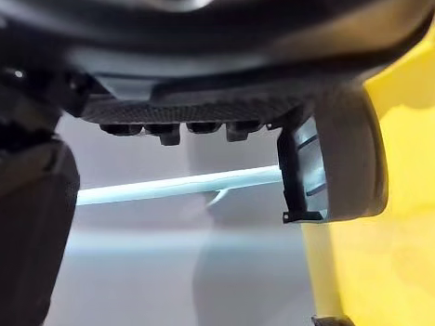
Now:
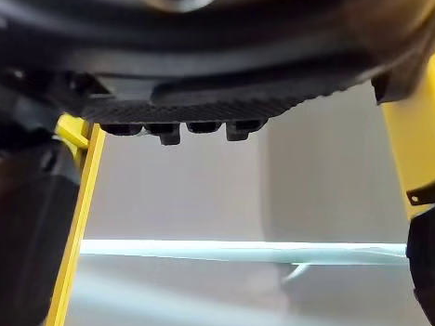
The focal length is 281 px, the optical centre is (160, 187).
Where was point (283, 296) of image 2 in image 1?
[209, 217]
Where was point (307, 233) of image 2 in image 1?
[225, 165]
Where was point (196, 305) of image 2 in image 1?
[141, 236]
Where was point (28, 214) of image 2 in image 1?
on the gripper
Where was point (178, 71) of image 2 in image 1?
on the gripper
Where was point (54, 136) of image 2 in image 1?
on the gripper
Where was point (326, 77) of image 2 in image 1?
on the gripper
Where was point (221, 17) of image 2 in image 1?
on the gripper
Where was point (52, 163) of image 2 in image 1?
on the gripper
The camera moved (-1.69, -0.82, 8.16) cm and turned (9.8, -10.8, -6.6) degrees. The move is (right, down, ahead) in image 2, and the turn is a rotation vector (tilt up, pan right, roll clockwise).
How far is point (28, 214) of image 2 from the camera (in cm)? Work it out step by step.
Match in image 1: it moves with the camera, so can't triangulate
Depth ~ 6.4 cm
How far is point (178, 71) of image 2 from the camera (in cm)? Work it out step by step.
Match in image 1: it moves with the camera, so can't triangulate
Depth ~ 5.7 cm
